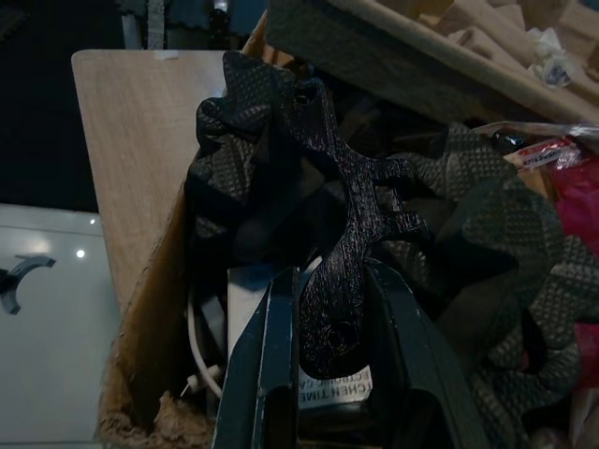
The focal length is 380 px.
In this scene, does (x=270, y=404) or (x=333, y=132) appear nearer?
(x=270, y=404)

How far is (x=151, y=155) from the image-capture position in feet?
1.597

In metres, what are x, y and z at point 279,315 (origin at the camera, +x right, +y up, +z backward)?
(-0.004, -0.020, -0.081)

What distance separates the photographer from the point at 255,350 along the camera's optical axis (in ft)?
0.245

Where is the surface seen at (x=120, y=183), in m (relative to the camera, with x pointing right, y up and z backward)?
(-0.206, 0.041, -0.439)

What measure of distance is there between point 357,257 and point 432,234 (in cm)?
3.7

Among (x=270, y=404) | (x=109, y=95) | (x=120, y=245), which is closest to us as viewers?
(x=270, y=404)

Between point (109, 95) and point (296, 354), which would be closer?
point (296, 354)

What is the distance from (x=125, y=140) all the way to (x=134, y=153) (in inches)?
1.15

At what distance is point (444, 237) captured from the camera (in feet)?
0.398

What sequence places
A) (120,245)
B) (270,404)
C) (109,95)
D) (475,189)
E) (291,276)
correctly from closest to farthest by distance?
(270,404) < (291,276) < (475,189) < (120,245) < (109,95)

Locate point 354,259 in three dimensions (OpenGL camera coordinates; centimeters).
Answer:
(1.5, -1.1, -10.4)

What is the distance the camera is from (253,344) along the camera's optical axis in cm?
7.6

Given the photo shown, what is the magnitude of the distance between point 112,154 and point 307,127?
0.415 metres

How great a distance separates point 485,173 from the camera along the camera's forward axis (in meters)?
0.144

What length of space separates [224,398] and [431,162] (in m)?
0.111

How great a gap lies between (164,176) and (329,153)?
0.384m

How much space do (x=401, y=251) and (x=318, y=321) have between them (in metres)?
0.040

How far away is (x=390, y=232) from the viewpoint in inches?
4.52

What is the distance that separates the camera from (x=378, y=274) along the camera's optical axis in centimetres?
9.4

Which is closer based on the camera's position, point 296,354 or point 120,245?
point 296,354

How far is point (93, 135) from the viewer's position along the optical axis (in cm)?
48.6

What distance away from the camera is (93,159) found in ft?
1.492
